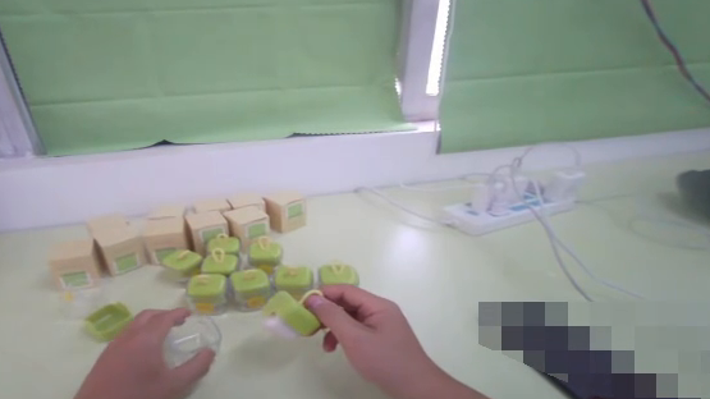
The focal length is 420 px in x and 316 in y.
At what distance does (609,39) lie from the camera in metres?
0.871

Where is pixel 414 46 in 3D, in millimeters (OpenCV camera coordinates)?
(108, -386, 811)

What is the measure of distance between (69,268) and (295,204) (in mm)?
340

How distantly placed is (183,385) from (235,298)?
0.438ft

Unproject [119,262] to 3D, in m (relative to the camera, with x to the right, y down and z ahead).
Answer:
(-0.318, 0.116, 0.519)

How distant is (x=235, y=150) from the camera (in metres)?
0.732

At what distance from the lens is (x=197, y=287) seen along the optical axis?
45.7cm

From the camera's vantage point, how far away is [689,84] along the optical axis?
1028 mm

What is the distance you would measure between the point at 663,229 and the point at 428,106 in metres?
0.444

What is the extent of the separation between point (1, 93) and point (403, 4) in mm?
738

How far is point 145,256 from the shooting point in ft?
1.785

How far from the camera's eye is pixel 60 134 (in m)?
0.647

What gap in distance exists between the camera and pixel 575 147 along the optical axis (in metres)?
0.944

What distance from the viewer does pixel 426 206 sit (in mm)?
748

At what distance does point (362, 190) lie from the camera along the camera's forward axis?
833mm

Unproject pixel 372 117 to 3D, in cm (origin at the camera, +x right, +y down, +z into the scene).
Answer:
(3.1, -22.1, 86.5)
